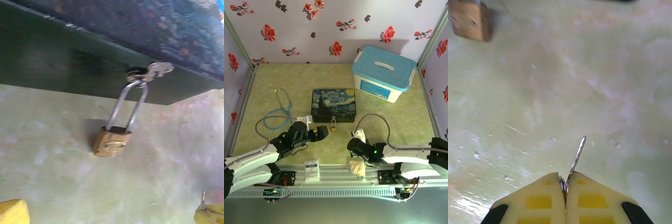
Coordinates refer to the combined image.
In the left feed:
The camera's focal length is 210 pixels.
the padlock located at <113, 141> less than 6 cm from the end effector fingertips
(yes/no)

No.

